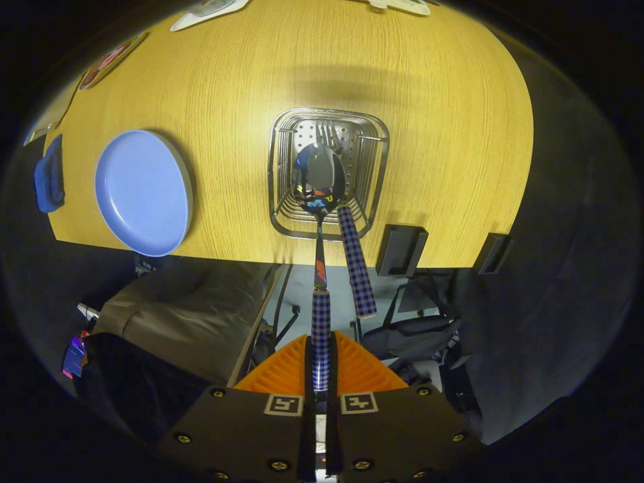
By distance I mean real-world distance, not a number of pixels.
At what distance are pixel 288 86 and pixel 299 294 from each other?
1269mm

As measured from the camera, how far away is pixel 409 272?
28.7 cm

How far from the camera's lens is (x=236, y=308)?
0.43 meters

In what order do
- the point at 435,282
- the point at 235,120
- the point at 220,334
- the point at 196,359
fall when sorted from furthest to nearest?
the point at 435,282 > the point at 220,334 > the point at 196,359 > the point at 235,120

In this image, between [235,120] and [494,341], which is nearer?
[235,120]

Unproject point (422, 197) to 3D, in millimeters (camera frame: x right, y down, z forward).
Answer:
(121, -62, 241)

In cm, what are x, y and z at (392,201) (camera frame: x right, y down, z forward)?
(8.3, -5.5, 24.7)

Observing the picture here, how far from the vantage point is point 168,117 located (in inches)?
7.44

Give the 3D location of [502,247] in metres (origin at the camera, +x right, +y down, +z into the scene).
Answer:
(0.280, 0.008, 0.258)

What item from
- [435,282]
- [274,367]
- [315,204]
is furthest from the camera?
[435,282]

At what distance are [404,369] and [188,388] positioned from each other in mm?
1017

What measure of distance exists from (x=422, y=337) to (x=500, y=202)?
2.590 ft

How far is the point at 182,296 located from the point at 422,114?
0.55 metres

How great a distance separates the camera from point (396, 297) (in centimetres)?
129.9

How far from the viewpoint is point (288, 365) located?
93mm

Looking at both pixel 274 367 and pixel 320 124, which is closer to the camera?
pixel 274 367

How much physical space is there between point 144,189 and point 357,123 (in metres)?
0.31

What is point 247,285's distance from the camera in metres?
0.52

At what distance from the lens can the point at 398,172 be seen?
8.92 inches

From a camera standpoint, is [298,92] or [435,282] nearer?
[298,92]

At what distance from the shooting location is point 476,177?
216 millimetres

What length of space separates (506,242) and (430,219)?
15.4 cm

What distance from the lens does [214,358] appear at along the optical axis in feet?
0.94
